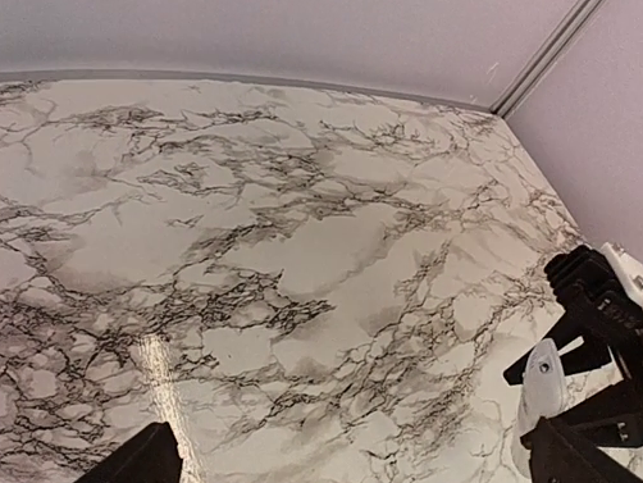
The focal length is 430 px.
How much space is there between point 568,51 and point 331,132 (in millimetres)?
560

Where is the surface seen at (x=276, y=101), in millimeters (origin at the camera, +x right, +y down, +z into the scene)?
(-60, -179, 536)

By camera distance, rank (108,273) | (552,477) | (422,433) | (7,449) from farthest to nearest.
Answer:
(422,433) > (108,273) > (7,449) > (552,477)

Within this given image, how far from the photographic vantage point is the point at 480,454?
359 millimetres

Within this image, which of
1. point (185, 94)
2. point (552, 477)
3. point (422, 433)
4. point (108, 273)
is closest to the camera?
point (552, 477)

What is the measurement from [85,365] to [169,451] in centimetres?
23.0

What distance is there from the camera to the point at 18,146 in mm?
346

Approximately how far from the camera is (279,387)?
329 millimetres

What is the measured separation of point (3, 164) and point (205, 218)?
209mm

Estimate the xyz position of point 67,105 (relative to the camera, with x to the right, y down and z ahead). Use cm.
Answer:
(-27.7, -14.3, 39.7)

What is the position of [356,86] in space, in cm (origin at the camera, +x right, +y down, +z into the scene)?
(5.6, -25.1, 67.1)

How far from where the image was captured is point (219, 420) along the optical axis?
0.970 ft

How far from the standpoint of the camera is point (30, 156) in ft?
1.139

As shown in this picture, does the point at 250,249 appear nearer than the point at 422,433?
No

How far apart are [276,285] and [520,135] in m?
0.703

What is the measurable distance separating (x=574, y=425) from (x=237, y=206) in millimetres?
339

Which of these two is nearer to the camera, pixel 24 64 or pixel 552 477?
pixel 552 477

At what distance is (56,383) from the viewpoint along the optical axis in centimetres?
25.9

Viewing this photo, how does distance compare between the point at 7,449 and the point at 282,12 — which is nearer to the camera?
the point at 7,449

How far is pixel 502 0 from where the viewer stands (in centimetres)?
59.9

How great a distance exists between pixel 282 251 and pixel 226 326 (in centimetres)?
9.7

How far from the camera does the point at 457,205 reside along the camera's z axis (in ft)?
1.850

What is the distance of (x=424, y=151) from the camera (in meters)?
0.609
